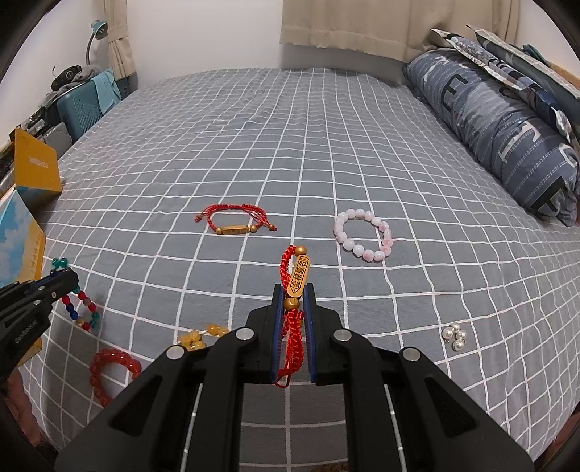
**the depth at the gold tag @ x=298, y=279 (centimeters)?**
roughly 12.5 cm

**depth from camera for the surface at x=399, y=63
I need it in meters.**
roughly 0.751 m

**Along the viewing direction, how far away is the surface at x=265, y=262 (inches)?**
roughly 8.6 in

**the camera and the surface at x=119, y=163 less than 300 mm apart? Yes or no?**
no

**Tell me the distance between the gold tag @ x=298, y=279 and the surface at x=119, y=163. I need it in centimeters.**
roughly 51.4 cm

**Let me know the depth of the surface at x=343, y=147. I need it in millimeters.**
roughly 423 mm

